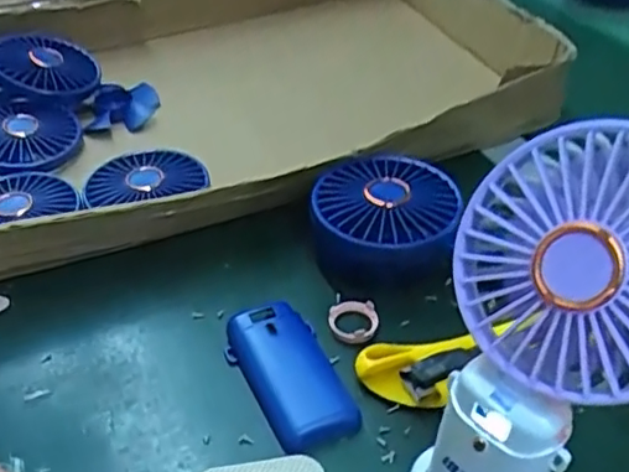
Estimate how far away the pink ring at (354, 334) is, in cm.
40.8
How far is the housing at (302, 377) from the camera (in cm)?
38.0
